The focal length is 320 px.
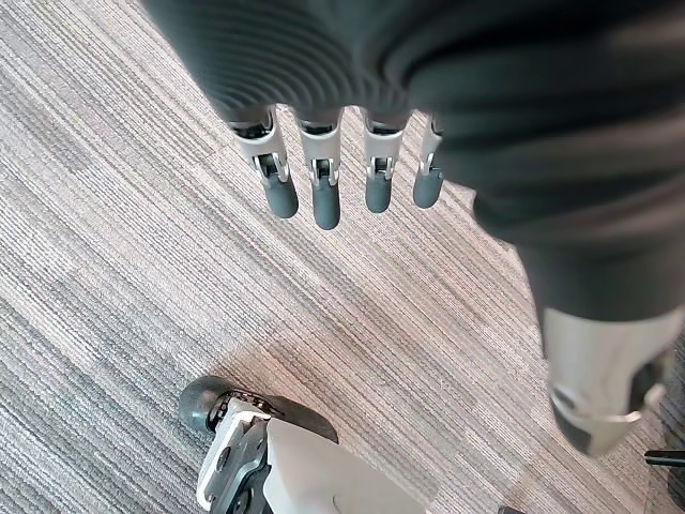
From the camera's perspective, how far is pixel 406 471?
43.2cm

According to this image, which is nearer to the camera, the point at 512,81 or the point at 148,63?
the point at 512,81

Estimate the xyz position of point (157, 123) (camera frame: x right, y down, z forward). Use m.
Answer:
(-0.275, -0.201, 0.457)

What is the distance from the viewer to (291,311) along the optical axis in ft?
1.457

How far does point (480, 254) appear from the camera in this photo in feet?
1.846

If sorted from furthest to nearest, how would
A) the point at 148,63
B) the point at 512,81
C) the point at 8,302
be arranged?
the point at 148,63 > the point at 8,302 > the point at 512,81

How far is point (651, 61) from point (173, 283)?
46.9 centimetres

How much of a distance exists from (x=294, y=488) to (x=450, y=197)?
0.539m

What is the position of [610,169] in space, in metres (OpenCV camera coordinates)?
(0.031, -0.012, 0.039)

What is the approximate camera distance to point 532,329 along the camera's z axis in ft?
1.820

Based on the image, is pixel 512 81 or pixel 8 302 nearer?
pixel 512 81

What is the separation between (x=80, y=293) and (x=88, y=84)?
0.290 metres

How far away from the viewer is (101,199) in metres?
0.420

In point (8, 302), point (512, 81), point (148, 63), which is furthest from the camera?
point (148, 63)

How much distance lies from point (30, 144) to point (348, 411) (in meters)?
0.537

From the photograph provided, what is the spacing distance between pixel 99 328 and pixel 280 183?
1.265 feet

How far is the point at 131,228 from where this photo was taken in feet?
1.381

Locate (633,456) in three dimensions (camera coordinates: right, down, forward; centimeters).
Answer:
(48.9, 33.2, 55.3)

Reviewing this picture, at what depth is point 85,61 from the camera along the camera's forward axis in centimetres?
44.7

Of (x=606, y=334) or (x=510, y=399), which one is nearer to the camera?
(x=606, y=334)

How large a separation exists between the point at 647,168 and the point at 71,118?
594 millimetres

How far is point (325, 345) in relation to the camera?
443 mm

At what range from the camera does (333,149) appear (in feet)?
0.430
